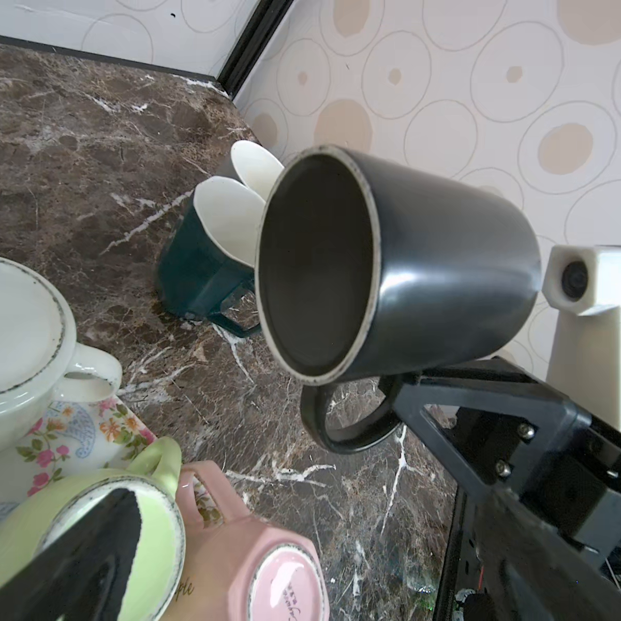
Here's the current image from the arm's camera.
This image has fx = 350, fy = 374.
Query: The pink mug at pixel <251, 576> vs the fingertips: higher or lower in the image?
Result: The pink mug at pixel <251, 576> is lower in the image.
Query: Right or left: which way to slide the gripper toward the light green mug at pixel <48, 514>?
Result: That's left.
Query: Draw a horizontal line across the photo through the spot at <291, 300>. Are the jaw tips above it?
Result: No.
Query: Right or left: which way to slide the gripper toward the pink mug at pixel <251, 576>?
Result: That's left.
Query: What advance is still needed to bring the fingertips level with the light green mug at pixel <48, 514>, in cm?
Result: About 2.4 centimetres, forward only.
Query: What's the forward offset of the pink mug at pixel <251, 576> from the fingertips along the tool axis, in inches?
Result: Still 1.2 inches.
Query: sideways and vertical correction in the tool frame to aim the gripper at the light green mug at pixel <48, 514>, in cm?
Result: You'd move 10.1 centimetres left and 3.9 centimetres down.
